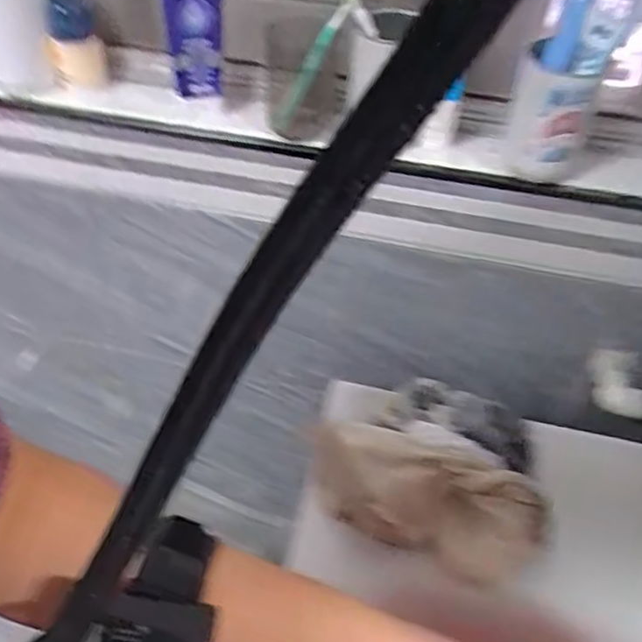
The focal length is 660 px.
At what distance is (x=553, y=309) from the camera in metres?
0.812

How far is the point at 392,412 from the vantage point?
0.641 meters

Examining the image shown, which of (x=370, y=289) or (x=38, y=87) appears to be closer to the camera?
(x=38, y=87)

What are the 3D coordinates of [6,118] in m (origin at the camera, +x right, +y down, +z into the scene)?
(-0.366, -0.236, 0.764)

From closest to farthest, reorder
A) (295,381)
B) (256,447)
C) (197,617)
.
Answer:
(197,617) < (295,381) < (256,447)

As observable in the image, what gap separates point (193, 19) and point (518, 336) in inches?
21.30

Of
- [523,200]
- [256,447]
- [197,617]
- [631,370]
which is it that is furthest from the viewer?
[256,447]

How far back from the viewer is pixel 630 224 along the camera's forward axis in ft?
2.311

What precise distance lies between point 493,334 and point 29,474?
629 mm

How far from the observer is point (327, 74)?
0.715 m

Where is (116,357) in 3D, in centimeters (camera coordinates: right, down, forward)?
(-33.1, 5.9, 107.1)

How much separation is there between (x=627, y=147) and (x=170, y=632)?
70.1cm

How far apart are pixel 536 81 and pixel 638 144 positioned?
0.560 feet

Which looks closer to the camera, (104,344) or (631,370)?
(631,370)

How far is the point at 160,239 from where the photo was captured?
2.801ft

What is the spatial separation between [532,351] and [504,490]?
35.0 centimetres

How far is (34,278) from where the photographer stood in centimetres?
95.3

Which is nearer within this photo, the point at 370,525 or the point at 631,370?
the point at 370,525

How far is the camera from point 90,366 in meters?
1.093

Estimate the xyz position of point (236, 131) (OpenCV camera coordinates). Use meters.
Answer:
(-0.094, -0.212, 0.737)

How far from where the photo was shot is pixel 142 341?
40.63 inches

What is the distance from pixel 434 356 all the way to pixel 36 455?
626 mm

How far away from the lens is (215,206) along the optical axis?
80.4 cm
